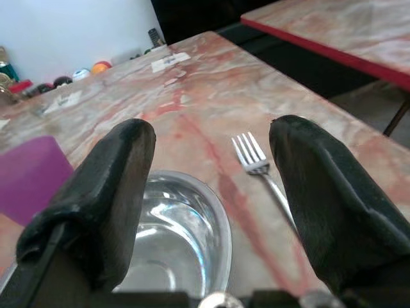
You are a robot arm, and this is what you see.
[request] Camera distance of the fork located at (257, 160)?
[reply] 0.24 m
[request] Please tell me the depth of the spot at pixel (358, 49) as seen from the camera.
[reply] 0.36 m
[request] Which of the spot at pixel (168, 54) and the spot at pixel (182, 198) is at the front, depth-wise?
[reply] The spot at pixel (182, 198)
